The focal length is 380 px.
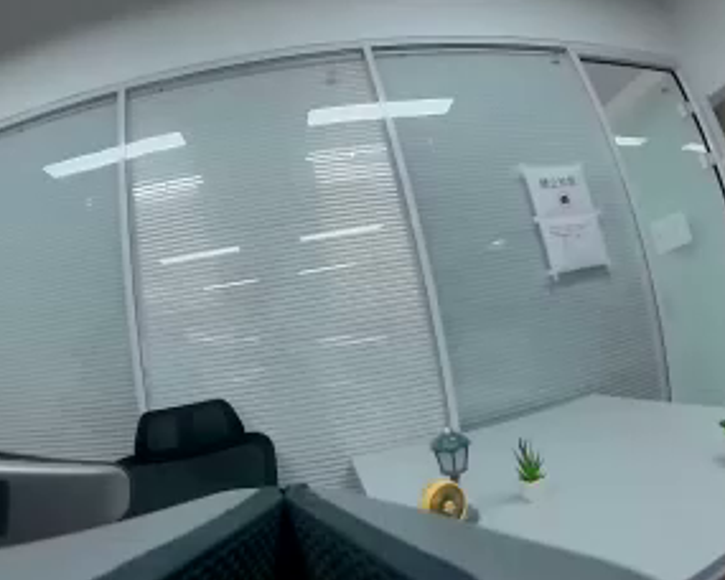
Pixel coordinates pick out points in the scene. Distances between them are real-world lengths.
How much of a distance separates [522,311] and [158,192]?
58.73 inches

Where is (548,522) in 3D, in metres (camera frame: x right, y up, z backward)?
(0.348, -0.409, -0.618)

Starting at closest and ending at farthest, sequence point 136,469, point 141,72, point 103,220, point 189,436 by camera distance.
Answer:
1. point 136,469
2. point 189,436
3. point 103,220
4. point 141,72

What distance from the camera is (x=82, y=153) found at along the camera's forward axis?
1.295m

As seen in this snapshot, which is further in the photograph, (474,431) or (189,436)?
(474,431)

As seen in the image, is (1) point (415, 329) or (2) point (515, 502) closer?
(2) point (515, 502)

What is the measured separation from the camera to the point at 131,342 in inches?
47.38

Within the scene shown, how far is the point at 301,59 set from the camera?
1.544m

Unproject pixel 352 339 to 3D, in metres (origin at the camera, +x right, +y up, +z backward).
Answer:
(-0.034, -0.176, -1.363)

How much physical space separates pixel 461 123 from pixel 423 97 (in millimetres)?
196

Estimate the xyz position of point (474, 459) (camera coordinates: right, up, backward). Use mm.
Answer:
(328, -472, -1045)

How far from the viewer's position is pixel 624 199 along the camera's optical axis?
1.705m

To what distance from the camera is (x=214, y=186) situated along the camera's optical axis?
1.371m

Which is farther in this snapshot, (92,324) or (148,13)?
(148,13)

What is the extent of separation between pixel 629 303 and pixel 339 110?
1502mm

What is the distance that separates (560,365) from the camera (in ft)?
4.901

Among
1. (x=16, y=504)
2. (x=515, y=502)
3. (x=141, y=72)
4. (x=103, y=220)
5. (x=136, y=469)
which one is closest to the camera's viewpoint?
(x=16, y=504)

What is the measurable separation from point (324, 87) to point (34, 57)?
1495 mm

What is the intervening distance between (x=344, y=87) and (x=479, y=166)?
654 mm

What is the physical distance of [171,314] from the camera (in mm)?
1257

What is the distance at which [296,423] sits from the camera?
4.163 feet

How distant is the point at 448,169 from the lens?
155.8cm

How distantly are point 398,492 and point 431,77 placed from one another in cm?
164.0
